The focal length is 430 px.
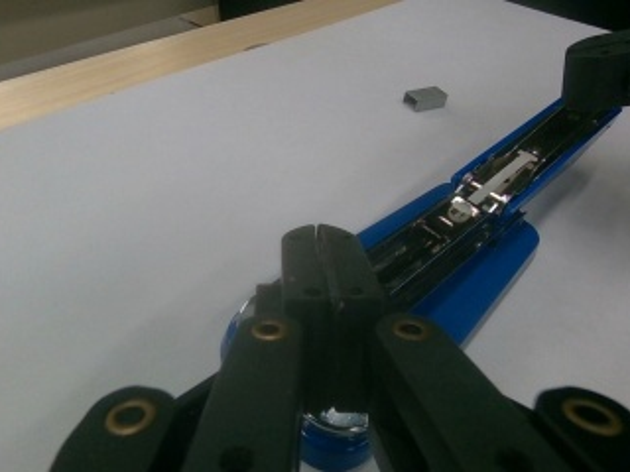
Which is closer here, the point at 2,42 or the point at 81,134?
the point at 81,134

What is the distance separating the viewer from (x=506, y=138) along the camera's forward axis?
0.190 m

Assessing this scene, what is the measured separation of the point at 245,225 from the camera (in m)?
0.181

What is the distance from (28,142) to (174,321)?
0.445 feet

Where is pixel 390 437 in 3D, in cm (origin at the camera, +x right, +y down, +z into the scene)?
(1.2, 3.3, 7.2)

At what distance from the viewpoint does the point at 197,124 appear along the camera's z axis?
0.229 m

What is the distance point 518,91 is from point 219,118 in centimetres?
20.2

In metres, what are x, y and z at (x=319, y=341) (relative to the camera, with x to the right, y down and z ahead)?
(0.001, 0.020, 0.082)

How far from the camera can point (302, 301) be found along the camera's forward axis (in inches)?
3.19

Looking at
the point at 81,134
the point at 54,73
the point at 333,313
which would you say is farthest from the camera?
the point at 54,73

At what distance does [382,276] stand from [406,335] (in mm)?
41

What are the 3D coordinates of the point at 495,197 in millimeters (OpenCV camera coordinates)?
(65, -14, 163)

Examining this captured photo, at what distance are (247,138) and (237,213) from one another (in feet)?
0.192

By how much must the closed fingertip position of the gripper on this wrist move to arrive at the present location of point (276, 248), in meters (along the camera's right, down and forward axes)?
(-0.014, -0.002, 0.060)

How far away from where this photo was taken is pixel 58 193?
17.9 centimetres

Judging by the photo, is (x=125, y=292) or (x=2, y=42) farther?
(x=2, y=42)

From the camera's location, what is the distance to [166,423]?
0.055 metres

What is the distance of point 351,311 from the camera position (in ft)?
0.263

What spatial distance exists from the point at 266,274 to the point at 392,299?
0.068 meters

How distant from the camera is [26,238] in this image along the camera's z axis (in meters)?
0.160

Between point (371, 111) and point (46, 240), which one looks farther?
point (371, 111)

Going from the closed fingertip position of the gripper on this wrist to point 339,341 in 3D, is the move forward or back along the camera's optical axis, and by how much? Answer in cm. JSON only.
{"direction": "back", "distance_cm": 3.2}

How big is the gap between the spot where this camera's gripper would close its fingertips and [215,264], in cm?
6.3

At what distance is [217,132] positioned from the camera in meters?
0.227

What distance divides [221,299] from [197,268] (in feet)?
0.058

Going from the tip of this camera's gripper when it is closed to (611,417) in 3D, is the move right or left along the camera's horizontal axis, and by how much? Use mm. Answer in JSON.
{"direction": "right", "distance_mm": 40}

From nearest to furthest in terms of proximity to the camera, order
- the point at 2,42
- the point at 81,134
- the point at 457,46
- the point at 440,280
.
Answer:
the point at 440,280, the point at 81,134, the point at 457,46, the point at 2,42
